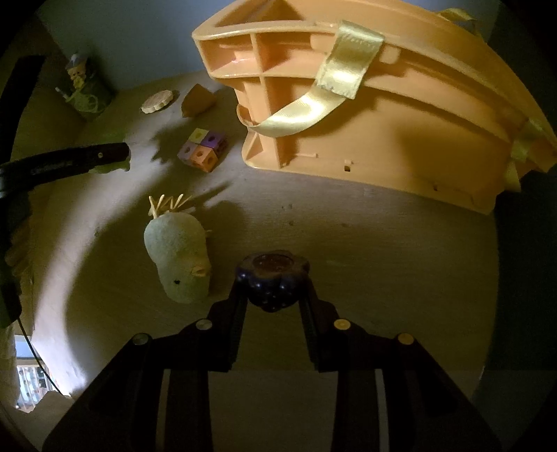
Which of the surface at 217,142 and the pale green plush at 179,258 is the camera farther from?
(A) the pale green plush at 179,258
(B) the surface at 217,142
B
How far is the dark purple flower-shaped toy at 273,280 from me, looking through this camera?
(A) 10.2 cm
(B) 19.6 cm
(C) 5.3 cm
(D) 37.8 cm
A
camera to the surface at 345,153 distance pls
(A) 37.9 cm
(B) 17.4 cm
B
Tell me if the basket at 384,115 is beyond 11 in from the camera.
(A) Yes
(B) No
B
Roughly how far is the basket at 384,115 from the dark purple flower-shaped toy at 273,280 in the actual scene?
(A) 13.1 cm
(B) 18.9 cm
A
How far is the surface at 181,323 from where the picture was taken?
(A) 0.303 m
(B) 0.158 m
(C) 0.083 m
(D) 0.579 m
B
